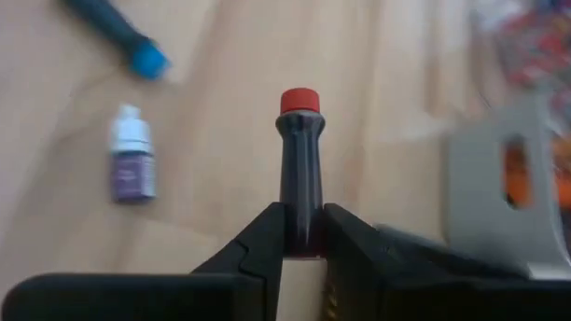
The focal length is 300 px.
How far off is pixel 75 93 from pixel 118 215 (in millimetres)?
65

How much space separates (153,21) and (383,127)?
0.615ft

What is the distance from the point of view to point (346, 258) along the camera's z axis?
0.08 metres

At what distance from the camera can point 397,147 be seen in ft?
0.85

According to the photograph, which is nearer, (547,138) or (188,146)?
(188,146)

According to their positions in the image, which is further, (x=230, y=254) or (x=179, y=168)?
(x=179, y=168)

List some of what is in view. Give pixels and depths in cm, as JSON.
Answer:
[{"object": "dark blue-capped bottle", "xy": [115, 32], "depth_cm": 16.1}, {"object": "red cap", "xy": [299, 100], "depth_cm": 11.6}]

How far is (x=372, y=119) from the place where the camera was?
251 mm

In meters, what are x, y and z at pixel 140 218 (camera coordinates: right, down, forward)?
(-0.074, 0.030, 0.152)

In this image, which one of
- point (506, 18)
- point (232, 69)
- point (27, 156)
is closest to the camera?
point (27, 156)

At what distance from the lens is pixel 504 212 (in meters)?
0.22

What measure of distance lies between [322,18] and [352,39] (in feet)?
0.11

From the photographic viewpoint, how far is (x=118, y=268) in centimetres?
14.3

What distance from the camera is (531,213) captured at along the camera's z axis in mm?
204

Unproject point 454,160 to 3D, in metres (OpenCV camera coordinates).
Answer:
(0.152, 0.000, 0.273)

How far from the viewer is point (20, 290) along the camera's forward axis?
1.29 inches

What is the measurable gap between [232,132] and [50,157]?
93 mm

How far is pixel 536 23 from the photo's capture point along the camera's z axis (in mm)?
354
